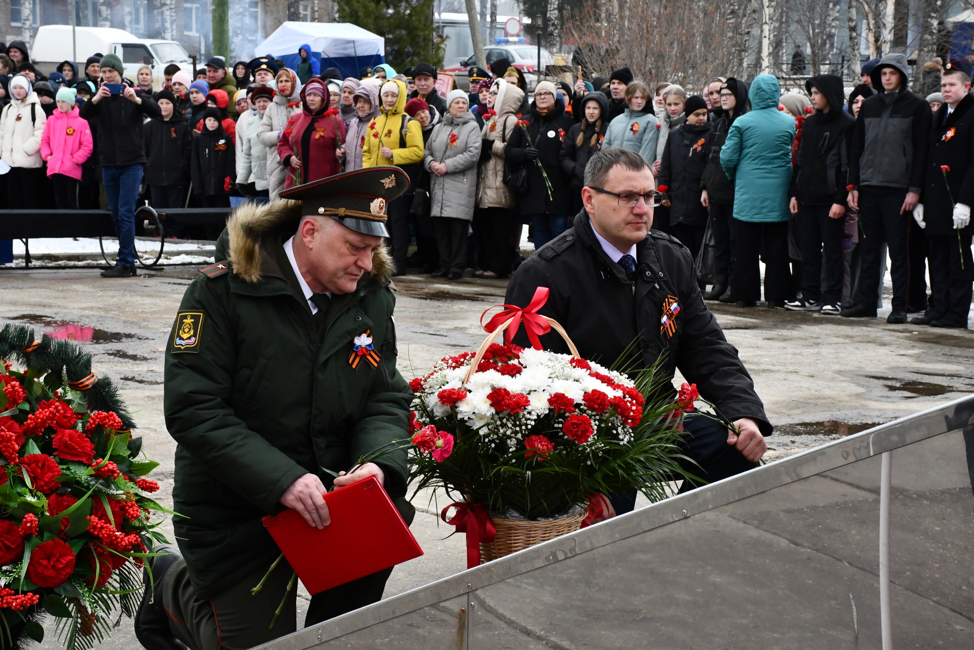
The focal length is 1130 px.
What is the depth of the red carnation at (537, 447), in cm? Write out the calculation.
Edges: (525, 444), (553, 444)
True span ≈ 7.3 cm
Span in the image = 553 − 525 = 28 px
Distance from the camera = focal length × true span ÷ span in the image = 1130 × 7.3 ÷ 28 = 294.6 cm
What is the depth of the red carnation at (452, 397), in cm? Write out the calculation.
Edges: (437, 398), (467, 394)
True span ≈ 7.8 cm
Span in the image = √((467 − 437)² + (398 − 394)²) = 30 px
Distance from the camera = focal length × true span ÷ span in the image = 1130 × 7.8 ÷ 30 = 293.8 cm
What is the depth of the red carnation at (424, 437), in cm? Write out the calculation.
Edges: (413, 443), (435, 427)
True span ≈ 7.1 cm
Span in the image = √((435 − 413)² + (443 − 427)²) = 27 px
Distance from the camera = focal length × true span ÷ span in the image = 1130 × 7.1 ÷ 27 = 297.1 cm
